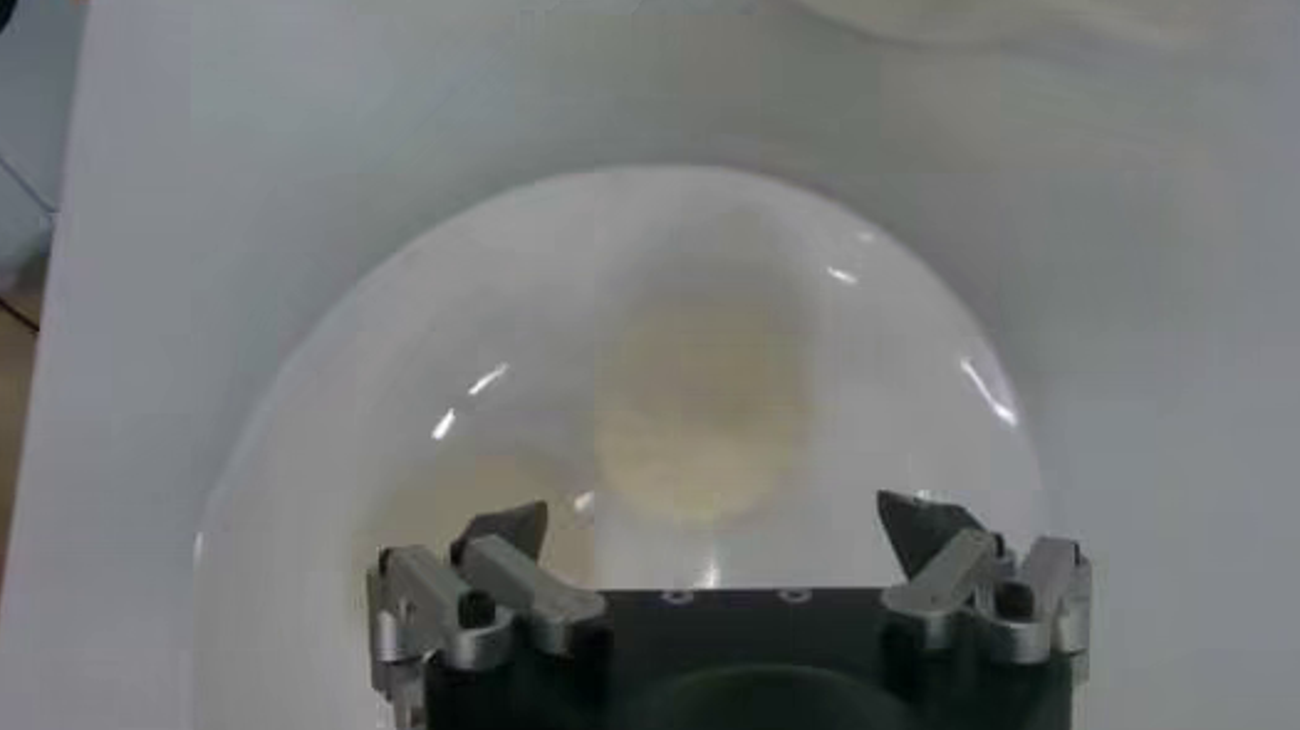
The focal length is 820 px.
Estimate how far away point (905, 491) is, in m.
0.33
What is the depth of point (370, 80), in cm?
28.0
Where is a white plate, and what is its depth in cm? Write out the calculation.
Position in the image: (429, 416)
Edges: (196, 567), (958, 301)
Size in the image = sqrt((958 - 196)^2 + (567 - 301)^2) = 807 px
True size: about 27.7 cm
Distance from the camera = focal length * true size / size in the image = 820 * 27.7 / 807 = 28.1 cm
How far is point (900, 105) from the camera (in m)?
0.34
